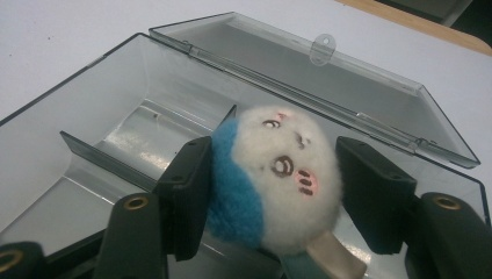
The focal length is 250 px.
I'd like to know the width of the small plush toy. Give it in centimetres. 4.2 cm
